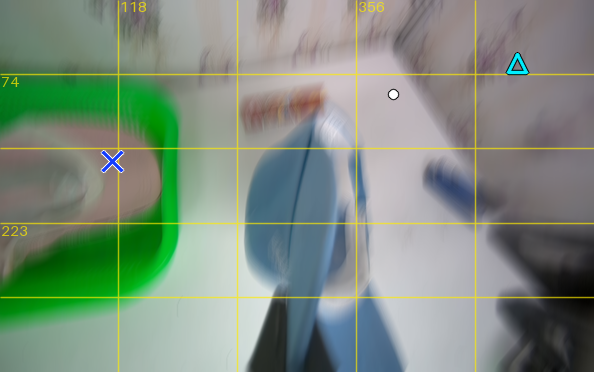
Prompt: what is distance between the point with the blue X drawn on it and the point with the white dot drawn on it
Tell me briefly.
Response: 61.3 cm

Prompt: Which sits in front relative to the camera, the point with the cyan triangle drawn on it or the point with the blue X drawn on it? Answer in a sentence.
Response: The point with the blue X drawn on it is closer.

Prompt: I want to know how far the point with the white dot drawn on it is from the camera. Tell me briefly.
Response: Estimated at 54.0 cm.

